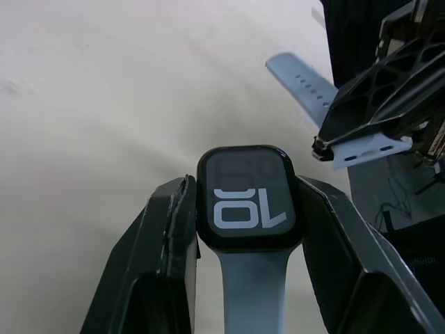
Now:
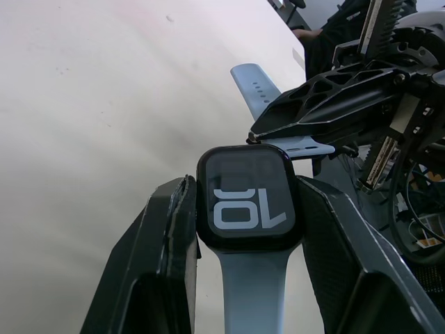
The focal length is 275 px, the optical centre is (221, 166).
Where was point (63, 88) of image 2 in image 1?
[110, 103]
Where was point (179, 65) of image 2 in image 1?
[211, 58]
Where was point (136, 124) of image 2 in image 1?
[182, 128]
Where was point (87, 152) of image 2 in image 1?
[142, 164]
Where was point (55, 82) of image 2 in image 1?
[102, 97]
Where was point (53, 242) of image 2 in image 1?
hidden
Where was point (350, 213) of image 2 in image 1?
on the gripper
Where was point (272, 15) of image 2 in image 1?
out of view
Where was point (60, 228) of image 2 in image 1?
hidden
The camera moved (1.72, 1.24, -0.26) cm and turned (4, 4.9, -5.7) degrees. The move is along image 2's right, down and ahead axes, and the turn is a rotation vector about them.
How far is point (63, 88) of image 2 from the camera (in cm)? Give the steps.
In image 1: (110, 103)
Lens distortion: small
With the camera's turn undone = (110, 103) rotated by (-4, -4.9, 5.7) degrees = (90, 109)
Shift in x = 90 − 63 = 27 px
Pixels from centre = 90 − 221 = -131 px
Depth = (focal length × move right − pixels from centre × move ahead) / shift = (275 × 1.72 − (-131) × (-0.26)) / 27 = (473 − 34.06) / 27 = 438.94 / 27 = 16.3 cm
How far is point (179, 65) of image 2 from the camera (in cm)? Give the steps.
In image 1: (211, 58)
Lens distortion: small
With the camera's turn undone = (211, 58) rotated by (-4, -4.9, 5.7) degrees = (198, 77)
Shift in x = 198 − 179 = 19 px
Pixels from centre = 198 − 221 = -23 px
Depth = (focal length × move right − pixels from centre × move ahead) / shift = (275 × 1.72 − (-23) × (-0.26)) / 19 = (473 − 5.98) / 19 = 467.02 / 19 = 24.6 cm
